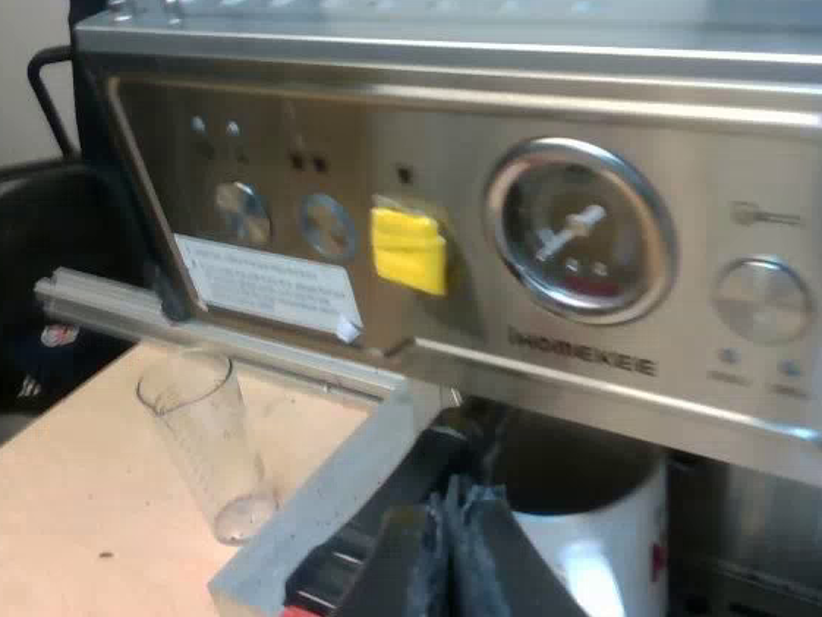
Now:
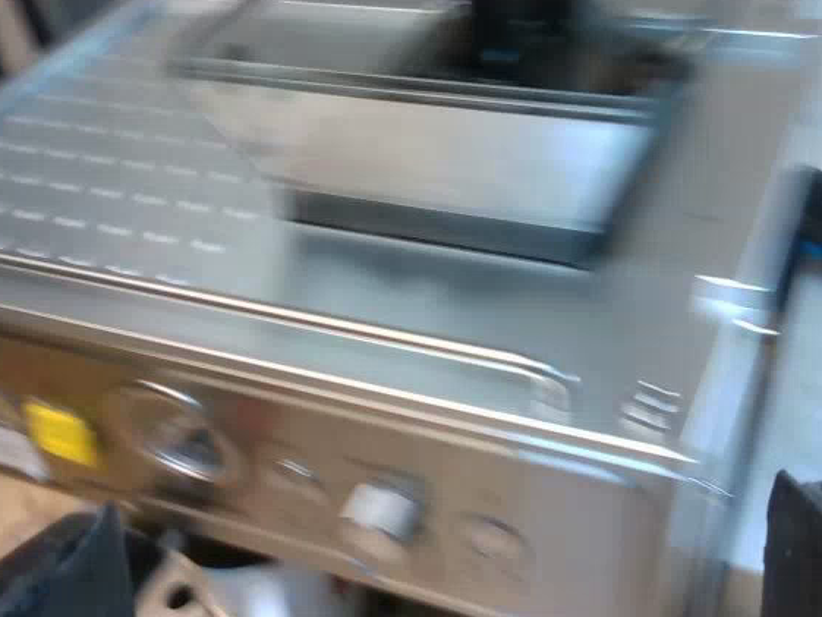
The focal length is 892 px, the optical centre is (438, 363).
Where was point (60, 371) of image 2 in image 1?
[419, 152]
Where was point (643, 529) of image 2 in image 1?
out of view
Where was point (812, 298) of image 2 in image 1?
out of view
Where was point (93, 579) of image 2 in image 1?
on the gripper
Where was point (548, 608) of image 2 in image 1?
out of view
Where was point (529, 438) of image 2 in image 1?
out of view
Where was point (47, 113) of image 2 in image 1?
out of view
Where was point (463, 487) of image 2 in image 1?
out of view
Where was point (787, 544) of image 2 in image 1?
on the gripper
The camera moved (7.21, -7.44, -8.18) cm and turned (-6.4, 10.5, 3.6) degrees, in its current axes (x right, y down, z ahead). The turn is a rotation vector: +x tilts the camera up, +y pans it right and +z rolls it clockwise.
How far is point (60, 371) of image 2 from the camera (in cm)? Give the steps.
Same point in image 1: (419, 152)
Lens distortion: small
Without the rotation = (419, 152) rotated by (6.4, -10.5, -3.6) degrees = (232, 44)
Shift in y = 44 - 371 = -327 px
Pixels from centre = 44 - 363 = -319 px
Depth = (focal length * move down - pixels from centre * move ahead) / shift = (892 * (-7.44) - (-319) * (-8.18)) / (-327) = (-6636.48 - 2609.42) / (-327) = -9245.9 / (-327) = 28.3 cm
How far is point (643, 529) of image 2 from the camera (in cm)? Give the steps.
Same point in image 1: out of view, so can't triangulate
Estimated depth ~ 22.6 cm
